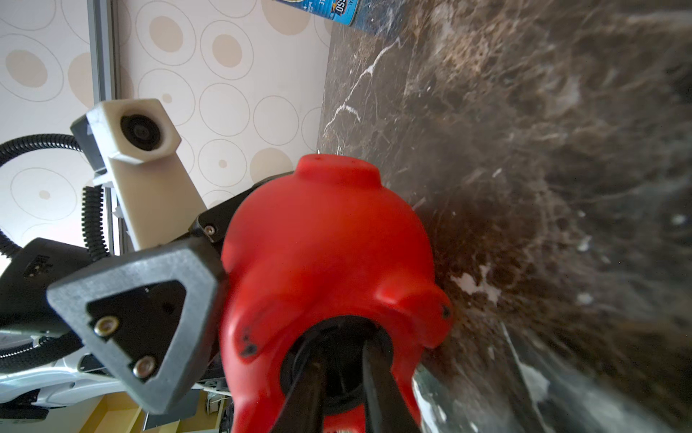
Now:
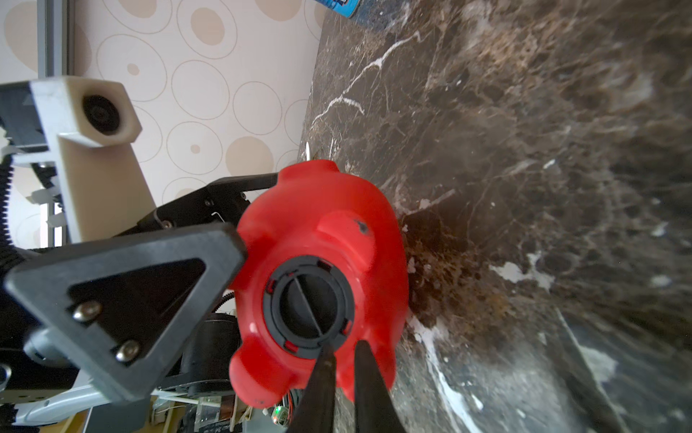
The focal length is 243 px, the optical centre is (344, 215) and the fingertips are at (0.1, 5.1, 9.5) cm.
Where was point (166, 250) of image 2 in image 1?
[149, 271]
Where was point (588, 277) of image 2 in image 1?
[526, 291]
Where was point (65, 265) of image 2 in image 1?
[79, 284]
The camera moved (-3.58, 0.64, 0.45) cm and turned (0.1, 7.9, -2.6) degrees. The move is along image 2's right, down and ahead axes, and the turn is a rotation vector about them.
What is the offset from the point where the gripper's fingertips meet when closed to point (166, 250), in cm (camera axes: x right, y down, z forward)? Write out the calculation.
Same point in image 1: (149, 271)
Lens distortion: small
Without the rotation = (149, 271) rotated by (-0.1, -7.9, 2.6) degrees = (84, 268)
Shift in x = 84 - 166 = -82 px
Pixels from centre = 84 - 344 = -260 px
Depth = (focal length * move right - pixels from centre * move ahead) / shift = (243 * (-3.58) - (-260) * 0.45) / (-82) = (-869.94 - (-117)) / (-82) = -752.94 / (-82) = 9.2 cm
Right of the camera = (x - centre x) * depth / focal length = (166 - 344) * 9.2 / 243 = -6.7 cm
Down from the camera = (y - centre y) * depth / focal length = (250 - 215) * 9.2 / 243 = 1.3 cm
Offset = (right, down, depth) - fingertips = (-6.7, 1.3, 9.2) - (0.1, 5.1, 9.5) = (-6.8, -3.8, -0.3) cm
Would closing now pinch that exact spot? no
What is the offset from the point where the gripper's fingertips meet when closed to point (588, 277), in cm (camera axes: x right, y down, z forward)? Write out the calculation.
Same point in image 1: (526, 291)
Lens distortion: small
Without the rotation = (526, 291) rotated by (-0.1, -7.9, 2.6) degrees = (475, 292)
Shift in x = 475 - 588 = -113 px
Pixels from centre = 475 - 344 = 131 px
Depth = (focal length * move right - pixels from centre * move ahead) / shift = (243 * (-3.58) - 131 * 0.45) / (-113) = (-869.94 - 58.95) / (-113) = -928.89 / (-113) = 8.2 cm
Right of the camera = (x - centre x) * depth / focal length = (588 - 344) * 8.2 / 243 = 8.2 cm
Down from the camera = (y - centre y) * depth / focal length = (277 - 215) * 8.2 / 243 = 2.1 cm
Offset = (right, down, depth) - fingertips = (8.2, 2.1, 8.2) - (0.1, 5.1, 9.5) = (8.1, -3.0, -1.3) cm
Would closing now pinch that exact spot? no
